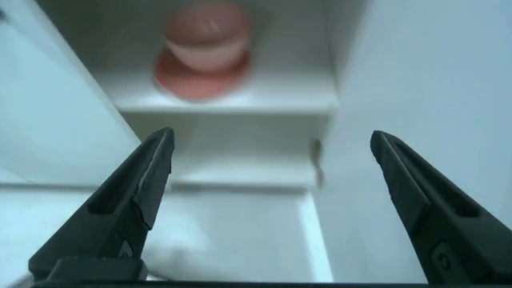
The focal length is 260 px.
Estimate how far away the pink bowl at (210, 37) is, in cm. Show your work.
Actual size ≈ 14.2 cm
Edges: (166, 37), (250, 37)
Apparent size = 250 - 166 = 84 px
Distance from the camera = focal length · actual size / apparent size = 260 · 14.2 / 84 = 44.0 cm
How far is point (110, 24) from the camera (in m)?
0.559
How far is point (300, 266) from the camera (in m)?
0.672
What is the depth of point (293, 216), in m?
0.742
